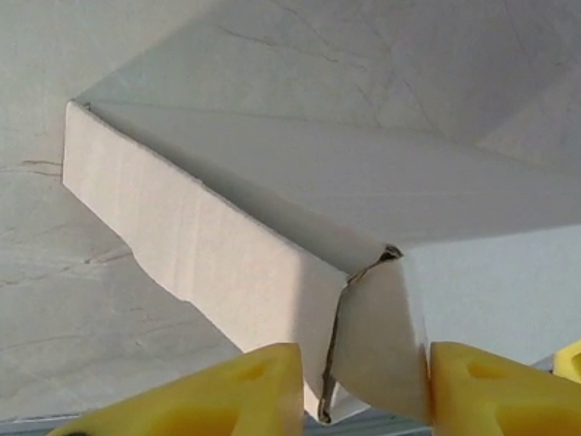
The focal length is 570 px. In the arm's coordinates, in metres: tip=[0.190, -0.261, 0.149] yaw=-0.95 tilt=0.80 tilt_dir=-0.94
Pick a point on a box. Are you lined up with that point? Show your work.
Box: at (356, 244)
Where the gripper would land if lowered straight down: (323, 343)
Error right in the image ≈ 0.011 m
Error up in the image ≈ 0.014 m
Image right, in the arm's axes = (cos(yaw), sin(yaw)) = (cos(-0.95), sin(-0.95)) = (0.582, -0.813)
Image up, in the arm's axes = (-sin(yaw), cos(yaw)) = (0.813, 0.582)
Move = error right × image right + error up × image up = 0.011 × (0.582, -0.813) + 0.014 × (0.813, 0.582) = (0.018, -0.001) m
Goal = tip + move = (0.190, -0.261) + (0.018, -0.001) = (0.208, -0.262) m
Distance to move = √(0.018² + (-0.001)²) = 0.018 m
Lined up (within 0.02 m)? 0.018 < 0.02, so yes
